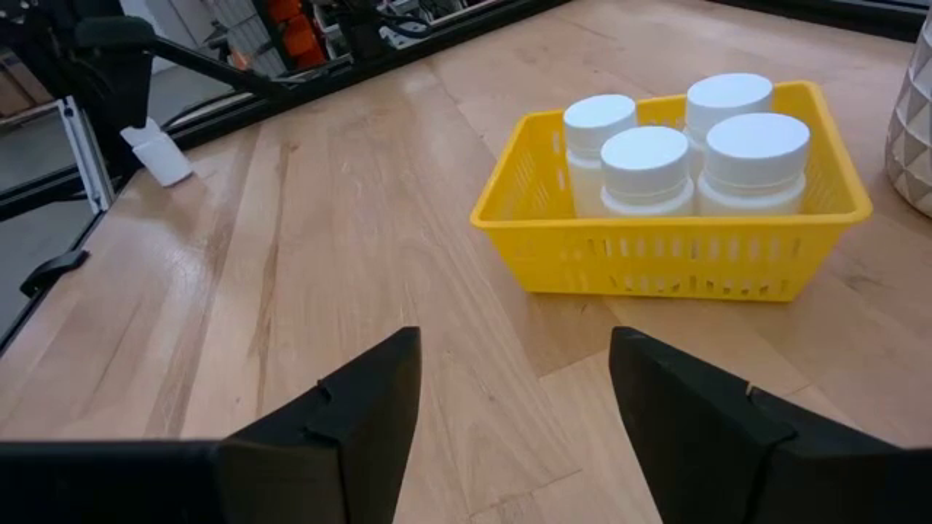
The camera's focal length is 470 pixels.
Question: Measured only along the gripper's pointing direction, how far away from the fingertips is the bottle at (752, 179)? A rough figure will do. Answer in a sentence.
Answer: The approach-axis offset between the TCP and the bottle at (752, 179) is 0.09 meters.

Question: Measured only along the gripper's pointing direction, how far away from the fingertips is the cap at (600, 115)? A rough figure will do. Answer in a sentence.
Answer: The approach-axis offset between the TCP and the cap at (600, 115) is 0.15 meters.

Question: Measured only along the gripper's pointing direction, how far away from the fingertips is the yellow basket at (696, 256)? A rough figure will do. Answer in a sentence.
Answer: The approach-axis offset between the TCP and the yellow basket is 0.09 meters.

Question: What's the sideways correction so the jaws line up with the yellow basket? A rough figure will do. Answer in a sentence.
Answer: The horizontal offset in the image from the tool tip to the yellow basket is 0.09 meters right.

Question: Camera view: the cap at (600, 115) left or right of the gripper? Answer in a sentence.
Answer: With respect to the fingers, the cap at (600, 115) is located on the right.

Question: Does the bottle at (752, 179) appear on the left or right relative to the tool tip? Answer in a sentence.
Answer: To bring the tool in line with the bottle at (752, 179), nudge it right.

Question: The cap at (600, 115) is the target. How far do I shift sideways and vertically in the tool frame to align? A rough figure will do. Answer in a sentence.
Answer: The in-plane displacement from the gripper axis to the cap at (600, 115) amounts to 0.05 meters right and 0.04 meters up.

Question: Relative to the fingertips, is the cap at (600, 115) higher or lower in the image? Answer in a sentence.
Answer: The cap at (600, 115) is higher in the image.

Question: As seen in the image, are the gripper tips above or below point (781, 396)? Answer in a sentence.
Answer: The gripper tips appear above point (781, 396) in the image.

